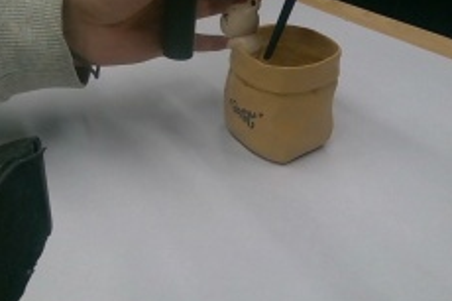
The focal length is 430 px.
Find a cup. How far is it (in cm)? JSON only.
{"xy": [282, 87], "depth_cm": 27.3}
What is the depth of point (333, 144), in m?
0.324
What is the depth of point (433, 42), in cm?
52.7
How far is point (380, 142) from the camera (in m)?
0.326
